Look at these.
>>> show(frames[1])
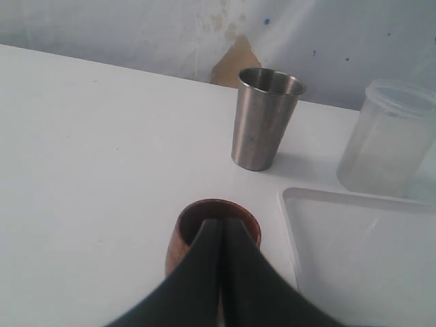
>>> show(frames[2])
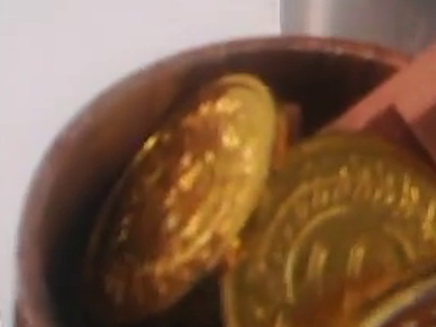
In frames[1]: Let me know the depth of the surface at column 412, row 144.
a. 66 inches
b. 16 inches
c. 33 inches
b
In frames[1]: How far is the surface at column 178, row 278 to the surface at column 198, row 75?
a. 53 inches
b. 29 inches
b
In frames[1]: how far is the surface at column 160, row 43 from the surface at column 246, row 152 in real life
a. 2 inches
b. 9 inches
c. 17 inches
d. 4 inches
c
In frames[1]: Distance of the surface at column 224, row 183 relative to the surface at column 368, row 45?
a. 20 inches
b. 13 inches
a
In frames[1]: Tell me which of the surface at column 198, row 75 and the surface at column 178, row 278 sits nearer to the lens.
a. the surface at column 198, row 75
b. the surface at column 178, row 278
b
